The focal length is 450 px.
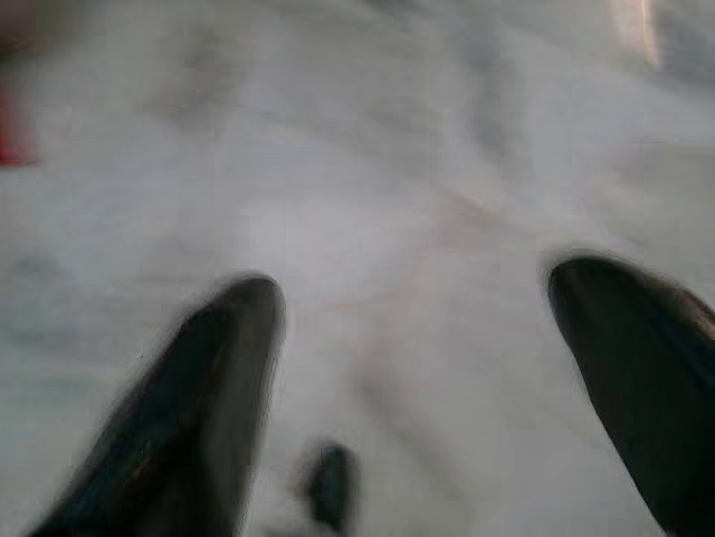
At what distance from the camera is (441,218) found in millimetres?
794

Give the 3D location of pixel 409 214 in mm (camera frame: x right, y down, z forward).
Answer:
(95, -85, 797)

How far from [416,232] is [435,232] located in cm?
3.3

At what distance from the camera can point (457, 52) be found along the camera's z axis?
33.18 inches

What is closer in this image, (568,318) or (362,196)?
(568,318)

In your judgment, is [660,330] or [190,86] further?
[190,86]

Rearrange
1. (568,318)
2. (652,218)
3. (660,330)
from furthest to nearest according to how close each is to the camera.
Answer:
1. (652,218)
2. (568,318)
3. (660,330)

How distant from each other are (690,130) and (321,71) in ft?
2.274

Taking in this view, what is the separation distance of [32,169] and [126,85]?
237 mm

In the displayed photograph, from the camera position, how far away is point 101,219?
823 mm

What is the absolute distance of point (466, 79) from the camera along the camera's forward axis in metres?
0.834

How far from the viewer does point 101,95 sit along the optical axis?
2.819 feet

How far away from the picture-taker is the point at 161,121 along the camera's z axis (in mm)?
844

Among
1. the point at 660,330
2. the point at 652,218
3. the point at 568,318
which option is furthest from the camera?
the point at 652,218

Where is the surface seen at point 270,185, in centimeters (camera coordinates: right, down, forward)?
(-15.4, -14.0, 81.4)

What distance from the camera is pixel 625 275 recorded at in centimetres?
8.2

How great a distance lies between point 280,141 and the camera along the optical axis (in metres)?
0.828

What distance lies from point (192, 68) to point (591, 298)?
3.051 ft

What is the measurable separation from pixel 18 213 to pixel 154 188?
26.4 centimetres

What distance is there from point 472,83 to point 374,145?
0.218 metres

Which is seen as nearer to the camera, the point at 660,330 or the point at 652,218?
the point at 660,330

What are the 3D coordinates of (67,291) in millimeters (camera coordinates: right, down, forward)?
(-519, 52, 806)

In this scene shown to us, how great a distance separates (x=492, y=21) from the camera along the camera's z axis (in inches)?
33.42
